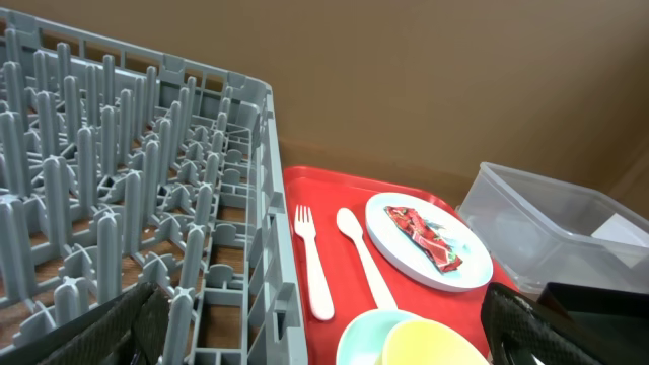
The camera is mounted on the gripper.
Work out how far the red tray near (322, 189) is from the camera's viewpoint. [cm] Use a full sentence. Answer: The red tray lies at roughly 49.4 centimetres from the camera.
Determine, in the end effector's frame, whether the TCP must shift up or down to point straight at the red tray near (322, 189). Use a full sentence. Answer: In gripper coordinates, pointing straight at the red tray near (322, 189) requires the gripper to move down.
